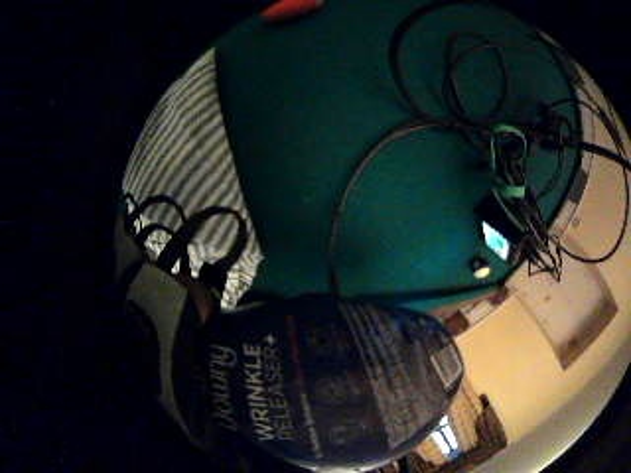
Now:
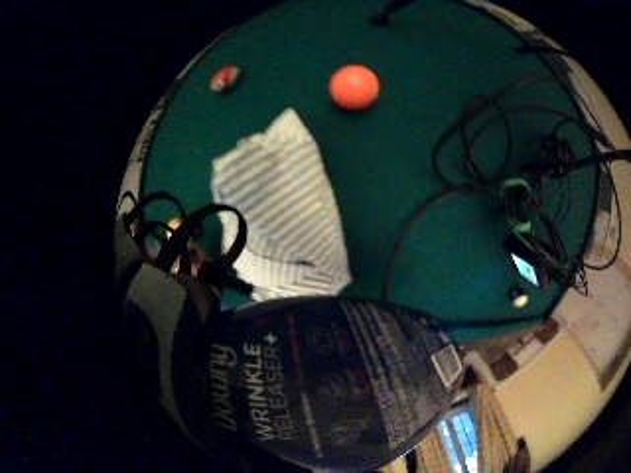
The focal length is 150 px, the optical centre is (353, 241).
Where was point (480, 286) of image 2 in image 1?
[443, 254]
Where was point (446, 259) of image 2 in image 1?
[405, 219]
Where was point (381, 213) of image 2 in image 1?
[307, 147]
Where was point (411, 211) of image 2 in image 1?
[355, 145]
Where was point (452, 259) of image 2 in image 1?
[412, 219]
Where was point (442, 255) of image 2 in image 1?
[400, 213]
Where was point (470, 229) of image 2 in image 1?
[440, 183]
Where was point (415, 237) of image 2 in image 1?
[361, 186]
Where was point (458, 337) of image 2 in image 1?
[415, 305]
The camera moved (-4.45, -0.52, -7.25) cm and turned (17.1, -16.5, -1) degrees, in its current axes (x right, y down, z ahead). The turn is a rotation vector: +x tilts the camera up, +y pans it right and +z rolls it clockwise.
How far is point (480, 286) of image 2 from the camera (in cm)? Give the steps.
In image 1: (443, 254)
Lens distortion: too large to triangulate
Depth by eye ≈ 24.7 cm
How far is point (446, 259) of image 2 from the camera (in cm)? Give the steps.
In image 1: (405, 219)
Lens distortion: too large to triangulate
Depth by eye ≈ 23.9 cm
